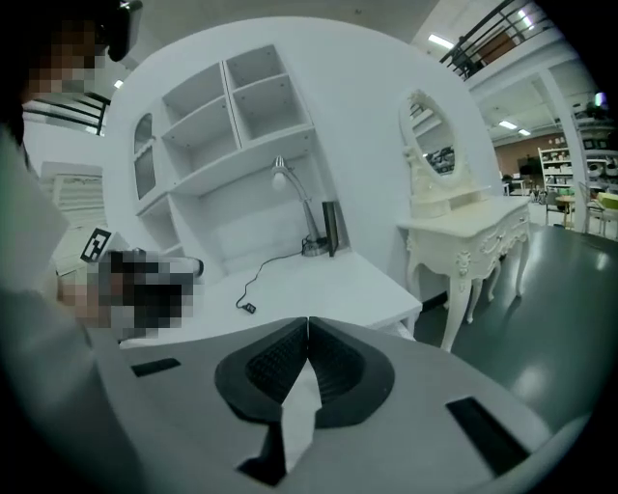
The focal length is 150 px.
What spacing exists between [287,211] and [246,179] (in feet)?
0.933

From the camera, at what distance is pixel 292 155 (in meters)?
0.653

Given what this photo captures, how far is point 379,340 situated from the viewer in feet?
0.221

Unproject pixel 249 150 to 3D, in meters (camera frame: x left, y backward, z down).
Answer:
(0.224, -0.474, -0.366)

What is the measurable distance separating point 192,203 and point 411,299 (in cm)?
95.9

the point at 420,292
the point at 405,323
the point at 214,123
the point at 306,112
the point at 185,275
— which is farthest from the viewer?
the point at 420,292

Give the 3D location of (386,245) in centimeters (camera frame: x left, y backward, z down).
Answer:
(-45.9, -79.5, -0.2)

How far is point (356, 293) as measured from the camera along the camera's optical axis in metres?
0.296

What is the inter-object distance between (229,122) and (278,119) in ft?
0.873

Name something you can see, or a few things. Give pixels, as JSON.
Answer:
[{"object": "ornate white table", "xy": [464, 232]}]

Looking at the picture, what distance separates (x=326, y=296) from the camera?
0.321 m

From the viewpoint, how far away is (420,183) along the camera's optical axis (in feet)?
2.284

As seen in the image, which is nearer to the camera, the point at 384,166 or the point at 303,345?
the point at 303,345

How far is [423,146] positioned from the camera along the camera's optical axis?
2.242ft

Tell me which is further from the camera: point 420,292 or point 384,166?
point 420,292

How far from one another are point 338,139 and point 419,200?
0.561 meters

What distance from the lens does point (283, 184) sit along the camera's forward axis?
1.492 feet

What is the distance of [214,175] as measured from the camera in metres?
0.558
